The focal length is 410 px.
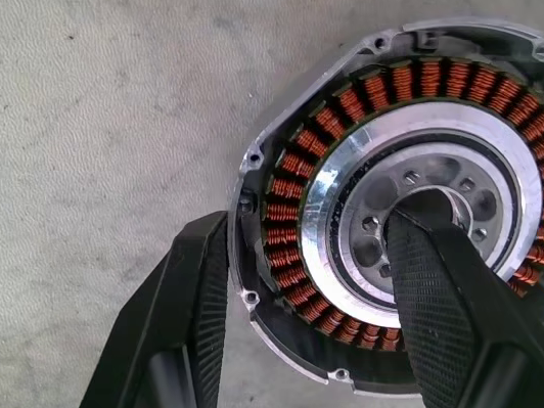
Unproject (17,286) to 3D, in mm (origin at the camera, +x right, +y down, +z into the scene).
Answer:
(-71, 23, 114)

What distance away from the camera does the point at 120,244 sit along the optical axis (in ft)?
0.37

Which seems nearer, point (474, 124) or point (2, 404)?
point (474, 124)

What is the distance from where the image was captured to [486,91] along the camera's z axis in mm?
92

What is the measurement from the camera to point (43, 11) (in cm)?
9.4

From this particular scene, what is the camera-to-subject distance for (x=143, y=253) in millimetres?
115

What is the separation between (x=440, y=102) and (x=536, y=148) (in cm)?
2.9

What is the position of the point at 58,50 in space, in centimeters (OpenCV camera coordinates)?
(-5.2, -3.7, 9.7)

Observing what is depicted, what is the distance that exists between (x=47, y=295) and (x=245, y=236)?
0.06 metres

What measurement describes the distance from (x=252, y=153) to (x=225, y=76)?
2.4cm

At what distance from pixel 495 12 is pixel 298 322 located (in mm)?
100

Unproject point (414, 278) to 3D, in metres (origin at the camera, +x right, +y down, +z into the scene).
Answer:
(0.029, 0.015, 0.083)

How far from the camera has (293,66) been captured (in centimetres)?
10.4

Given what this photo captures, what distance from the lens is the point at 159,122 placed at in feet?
0.34

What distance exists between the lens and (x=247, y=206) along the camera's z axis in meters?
0.10

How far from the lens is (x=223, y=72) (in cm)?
10.3

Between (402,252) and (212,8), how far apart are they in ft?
0.24

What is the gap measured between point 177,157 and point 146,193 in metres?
0.01

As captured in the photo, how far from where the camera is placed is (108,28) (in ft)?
0.32
